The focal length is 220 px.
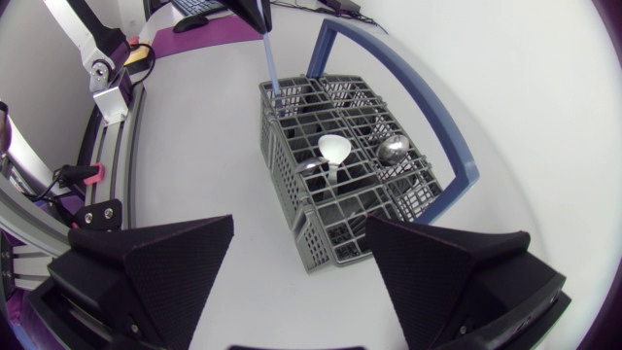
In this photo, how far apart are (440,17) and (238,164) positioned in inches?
31.82

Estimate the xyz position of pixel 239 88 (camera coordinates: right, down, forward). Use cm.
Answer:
(-12.7, -15.2, 41.9)

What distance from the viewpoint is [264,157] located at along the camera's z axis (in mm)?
329

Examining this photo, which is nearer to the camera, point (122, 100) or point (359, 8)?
point (122, 100)

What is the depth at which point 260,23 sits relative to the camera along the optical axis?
0.168 meters

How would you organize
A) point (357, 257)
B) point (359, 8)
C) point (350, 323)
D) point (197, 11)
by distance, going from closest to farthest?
point (357, 257)
point (350, 323)
point (197, 11)
point (359, 8)

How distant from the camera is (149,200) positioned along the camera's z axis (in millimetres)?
263

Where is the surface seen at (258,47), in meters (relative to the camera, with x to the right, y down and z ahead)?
(-0.119, -0.314, 0.529)

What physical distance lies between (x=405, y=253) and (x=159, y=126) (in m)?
0.411

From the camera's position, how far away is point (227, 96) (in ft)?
1.316

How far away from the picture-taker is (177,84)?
0.405m

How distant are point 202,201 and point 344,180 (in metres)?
0.198

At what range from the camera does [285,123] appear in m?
0.229

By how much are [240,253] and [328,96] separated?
0.720 ft

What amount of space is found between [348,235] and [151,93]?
1.541 ft

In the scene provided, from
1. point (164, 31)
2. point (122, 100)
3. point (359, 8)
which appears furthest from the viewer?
point (359, 8)

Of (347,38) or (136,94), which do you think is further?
(347,38)

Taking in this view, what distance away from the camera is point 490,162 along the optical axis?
446mm

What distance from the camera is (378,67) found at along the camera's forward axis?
572 mm

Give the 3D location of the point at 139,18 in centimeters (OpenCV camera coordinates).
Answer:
(-190.1, -169.3, 162.0)

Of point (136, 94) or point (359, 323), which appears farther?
point (136, 94)

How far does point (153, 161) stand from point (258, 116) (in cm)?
20.0

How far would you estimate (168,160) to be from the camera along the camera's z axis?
11.98 inches
